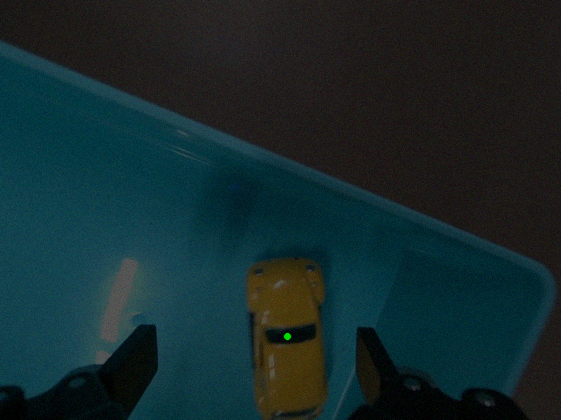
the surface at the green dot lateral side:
Right.
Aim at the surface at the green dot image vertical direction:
Down.
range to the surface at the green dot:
202 millimeters.
